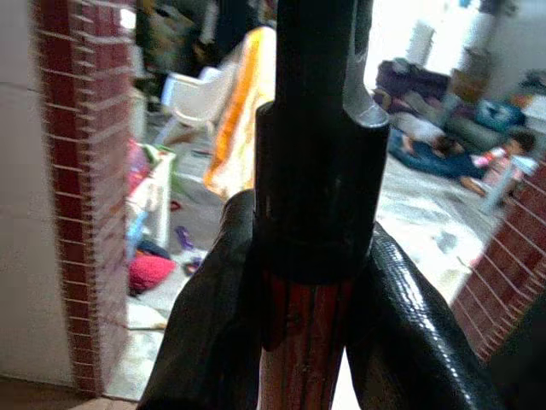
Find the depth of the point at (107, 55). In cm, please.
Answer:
Roughly 56.9 centimeters from the viewpoint.
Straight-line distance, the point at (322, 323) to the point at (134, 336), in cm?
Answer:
It's about 113.4 centimeters.
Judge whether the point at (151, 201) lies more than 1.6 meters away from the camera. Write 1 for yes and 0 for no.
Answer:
0
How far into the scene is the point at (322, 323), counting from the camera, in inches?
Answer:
2.7 inches.
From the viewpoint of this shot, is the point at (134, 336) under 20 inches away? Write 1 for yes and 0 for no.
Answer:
0
